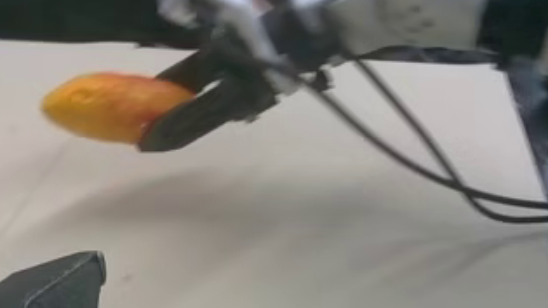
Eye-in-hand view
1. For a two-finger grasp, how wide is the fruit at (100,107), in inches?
I'd estimate 1.9 in.
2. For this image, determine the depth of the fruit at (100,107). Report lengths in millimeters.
476 mm.
